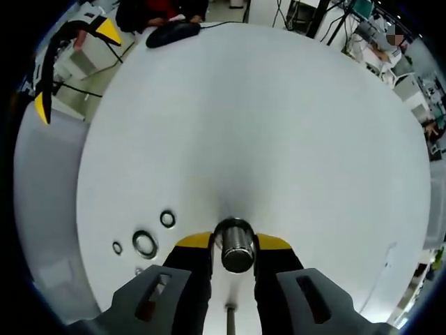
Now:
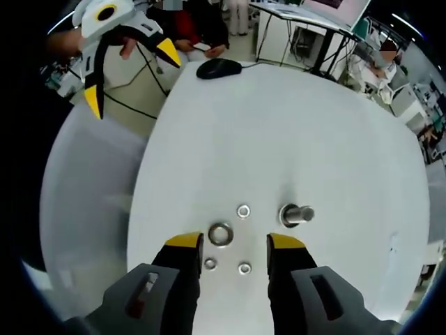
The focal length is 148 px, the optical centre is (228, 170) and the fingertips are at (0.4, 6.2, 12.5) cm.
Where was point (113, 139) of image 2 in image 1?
[62, 133]
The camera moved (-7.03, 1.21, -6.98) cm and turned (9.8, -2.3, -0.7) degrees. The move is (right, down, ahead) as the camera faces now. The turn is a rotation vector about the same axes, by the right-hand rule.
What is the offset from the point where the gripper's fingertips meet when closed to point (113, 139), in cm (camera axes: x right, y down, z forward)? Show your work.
Match in image 1: (62, 133)
Lens distortion: too large to triangulate
Depth ≈ 20.8 cm
Right of the camera ≈ -20.9 cm
Down from the camera ≈ -5.8 cm
From the fingertips = (right, down, depth) - fingertips = (-20.9, -5.8, 20.8) - (0.4, 6.2, 12.5) = (-21.3, -12.0, 8.3) cm
Between the fingers? no
